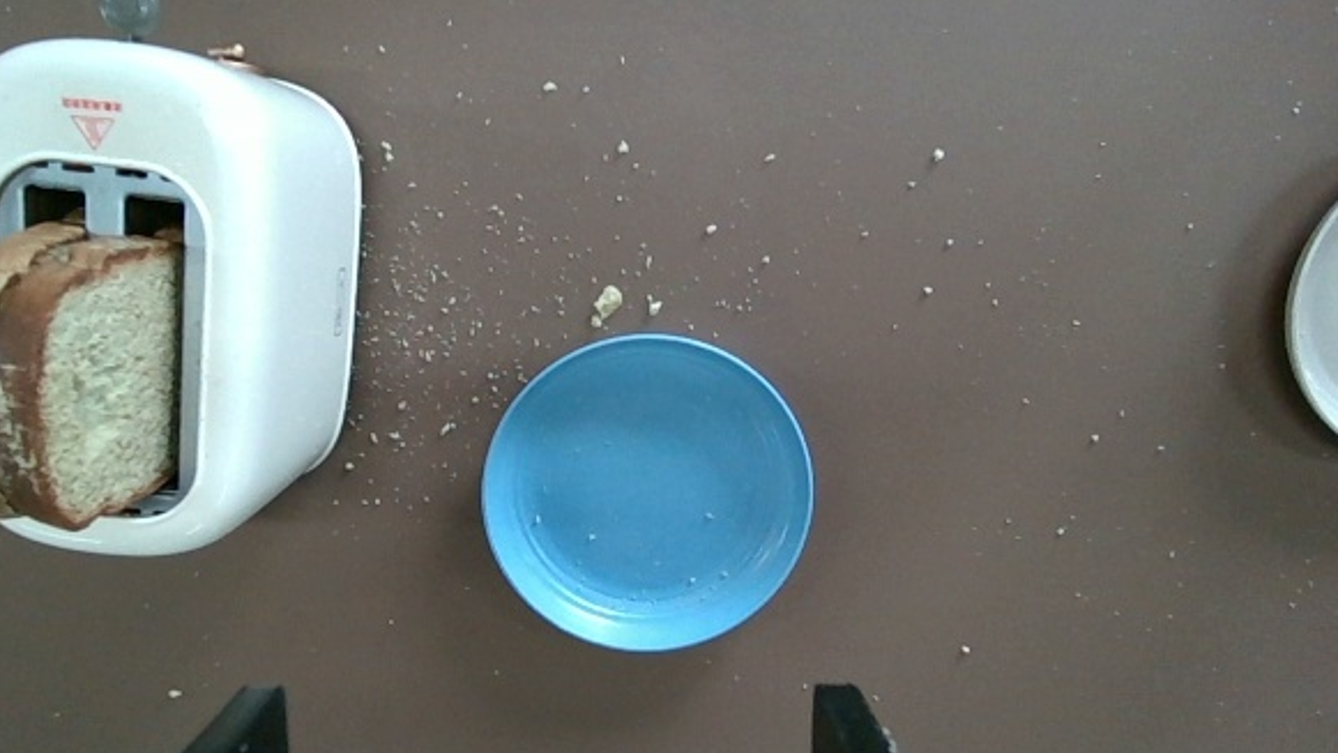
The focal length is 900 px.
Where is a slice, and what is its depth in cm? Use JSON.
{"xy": [86, 332], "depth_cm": 32.7}
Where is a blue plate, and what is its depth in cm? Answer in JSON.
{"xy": [650, 461], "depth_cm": 55.1}
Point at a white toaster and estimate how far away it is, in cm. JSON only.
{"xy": [143, 137], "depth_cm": 36.0}
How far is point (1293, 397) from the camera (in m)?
0.55
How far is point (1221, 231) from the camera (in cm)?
53.5
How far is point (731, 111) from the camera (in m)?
0.52
